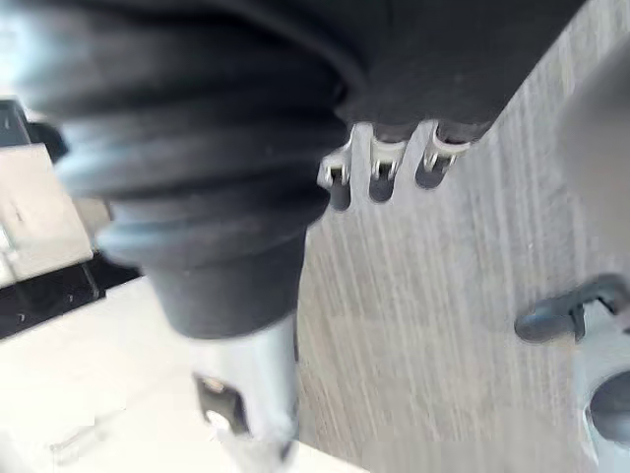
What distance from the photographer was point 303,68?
67mm

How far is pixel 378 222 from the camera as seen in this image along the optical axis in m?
0.669

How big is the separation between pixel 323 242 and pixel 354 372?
0.407 meters

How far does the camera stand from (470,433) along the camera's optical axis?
2.367 feet

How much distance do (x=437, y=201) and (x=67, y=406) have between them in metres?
1.227

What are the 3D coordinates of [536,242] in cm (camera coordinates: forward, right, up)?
(50.9, 39.2, 0.8)

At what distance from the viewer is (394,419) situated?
854mm

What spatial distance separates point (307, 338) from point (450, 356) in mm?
424

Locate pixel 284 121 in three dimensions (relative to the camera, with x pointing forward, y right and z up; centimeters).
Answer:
(6.8, -0.5, 2.9)

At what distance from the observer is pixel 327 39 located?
0.209 feet

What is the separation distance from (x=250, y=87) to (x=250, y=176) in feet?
0.061

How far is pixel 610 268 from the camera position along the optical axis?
45.6 centimetres

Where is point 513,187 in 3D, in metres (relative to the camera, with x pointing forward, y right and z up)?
(0.502, 0.347, 0.101)

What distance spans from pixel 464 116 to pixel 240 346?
119mm

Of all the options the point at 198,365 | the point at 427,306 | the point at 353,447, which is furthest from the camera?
the point at 353,447

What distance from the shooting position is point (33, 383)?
0.875m

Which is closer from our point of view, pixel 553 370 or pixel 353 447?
pixel 553 370

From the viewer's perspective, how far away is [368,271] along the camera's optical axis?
731 mm

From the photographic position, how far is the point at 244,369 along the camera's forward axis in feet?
0.313

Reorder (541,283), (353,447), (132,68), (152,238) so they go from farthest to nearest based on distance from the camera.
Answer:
(353,447) > (541,283) > (152,238) > (132,68)

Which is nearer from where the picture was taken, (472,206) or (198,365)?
(198,365)

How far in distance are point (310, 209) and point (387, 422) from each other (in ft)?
3.235
